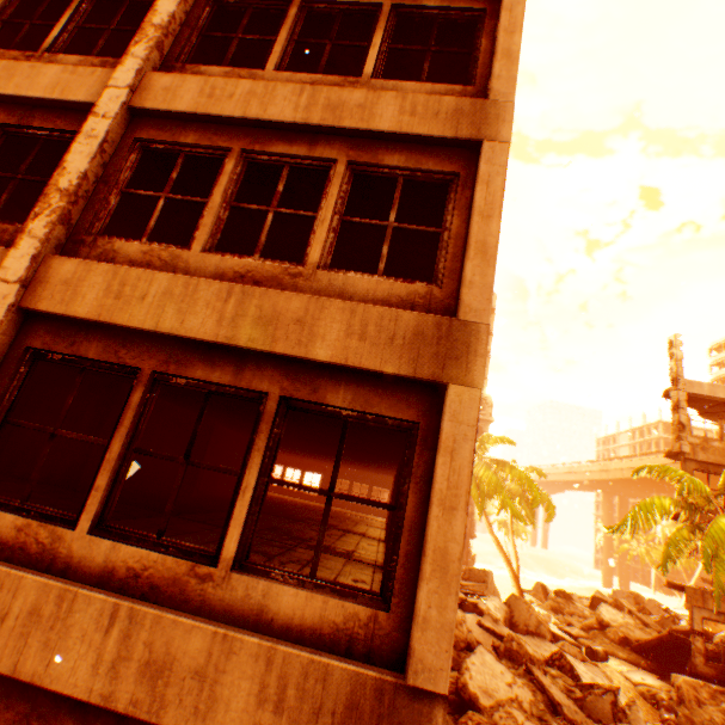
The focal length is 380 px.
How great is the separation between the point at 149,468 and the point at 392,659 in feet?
34.7

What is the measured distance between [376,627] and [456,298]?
306 cm

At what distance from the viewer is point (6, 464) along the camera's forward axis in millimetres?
9106

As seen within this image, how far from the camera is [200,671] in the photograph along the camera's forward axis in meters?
2.90

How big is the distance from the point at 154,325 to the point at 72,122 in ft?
12.0

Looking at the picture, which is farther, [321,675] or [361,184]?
[361,184]

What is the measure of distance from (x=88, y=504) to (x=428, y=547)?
308 centimetres

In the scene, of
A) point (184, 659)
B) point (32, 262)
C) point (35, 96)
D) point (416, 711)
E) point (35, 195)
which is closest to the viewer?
point (416, 711)

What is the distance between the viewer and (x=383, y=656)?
297 cm

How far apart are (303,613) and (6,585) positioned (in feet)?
8.27

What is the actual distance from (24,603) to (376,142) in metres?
5.81

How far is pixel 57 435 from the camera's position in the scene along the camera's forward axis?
3.83m

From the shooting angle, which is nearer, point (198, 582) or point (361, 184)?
point (198, 582)

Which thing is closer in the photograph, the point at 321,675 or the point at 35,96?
the point at 321,675

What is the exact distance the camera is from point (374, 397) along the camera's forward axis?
12.1ft

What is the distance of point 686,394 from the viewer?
1886cm

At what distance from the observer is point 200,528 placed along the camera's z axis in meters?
7.34

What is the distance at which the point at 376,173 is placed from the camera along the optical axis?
4680 millimetres

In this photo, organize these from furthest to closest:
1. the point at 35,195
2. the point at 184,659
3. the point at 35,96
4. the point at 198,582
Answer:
the point at 35,195 > the point at 35,96 > the point at 198,582 > the point at 184,659

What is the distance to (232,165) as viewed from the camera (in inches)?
188

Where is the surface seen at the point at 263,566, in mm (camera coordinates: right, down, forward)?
(-861, 1770, 3300)

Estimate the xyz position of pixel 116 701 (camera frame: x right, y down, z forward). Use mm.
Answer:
(-1862, 2565, 2864)

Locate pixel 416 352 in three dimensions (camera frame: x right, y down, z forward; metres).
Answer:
(0.51, -0.09, 3.66)
